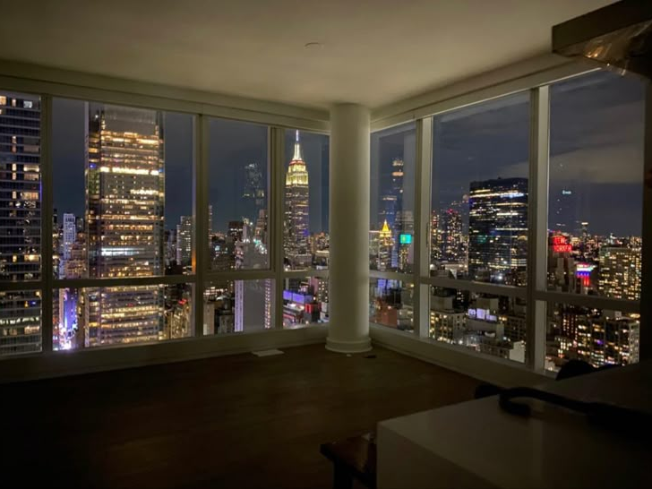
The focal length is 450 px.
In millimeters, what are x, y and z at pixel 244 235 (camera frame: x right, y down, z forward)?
(-999, -104, 5541)

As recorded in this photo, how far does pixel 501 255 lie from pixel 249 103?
324cm

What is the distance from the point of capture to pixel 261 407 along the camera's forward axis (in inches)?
143

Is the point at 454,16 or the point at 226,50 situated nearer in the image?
the point at 454,16

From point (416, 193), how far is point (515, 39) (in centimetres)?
198

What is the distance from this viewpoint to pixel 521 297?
13.5 feet

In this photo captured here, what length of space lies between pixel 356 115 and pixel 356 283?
201 cm

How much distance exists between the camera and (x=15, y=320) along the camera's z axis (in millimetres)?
4357

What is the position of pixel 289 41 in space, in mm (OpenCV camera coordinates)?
(-284, -1588, 3560)

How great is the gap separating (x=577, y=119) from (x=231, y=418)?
3649 mm

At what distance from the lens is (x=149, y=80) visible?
15.2ft

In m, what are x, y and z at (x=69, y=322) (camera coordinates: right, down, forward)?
(-2.59, 0.79, 4.58)

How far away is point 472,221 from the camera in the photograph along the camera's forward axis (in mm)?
4679

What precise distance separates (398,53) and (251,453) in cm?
323

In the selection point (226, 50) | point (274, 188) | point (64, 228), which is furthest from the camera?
point (274, 188)

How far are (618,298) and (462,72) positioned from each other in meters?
2.38

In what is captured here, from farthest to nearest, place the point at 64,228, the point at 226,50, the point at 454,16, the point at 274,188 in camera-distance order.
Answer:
the point at 274,188, the point at 64,228, the point at 226,50, the point at 454,16

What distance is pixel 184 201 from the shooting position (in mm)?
5141

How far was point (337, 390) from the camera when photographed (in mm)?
4028

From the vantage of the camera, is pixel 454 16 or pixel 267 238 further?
pixel 267 238

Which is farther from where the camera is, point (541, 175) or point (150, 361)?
point (150, 361)

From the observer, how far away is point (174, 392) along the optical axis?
395 cm

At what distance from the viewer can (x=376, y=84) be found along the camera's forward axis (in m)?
4.65
